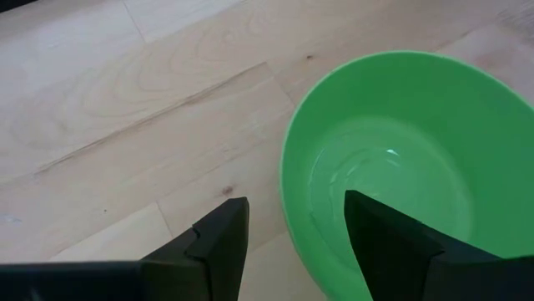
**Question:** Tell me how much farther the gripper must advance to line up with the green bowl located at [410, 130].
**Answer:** 62 mm

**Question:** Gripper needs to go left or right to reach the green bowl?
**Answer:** right

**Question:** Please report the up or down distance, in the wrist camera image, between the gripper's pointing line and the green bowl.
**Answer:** 13 mm up

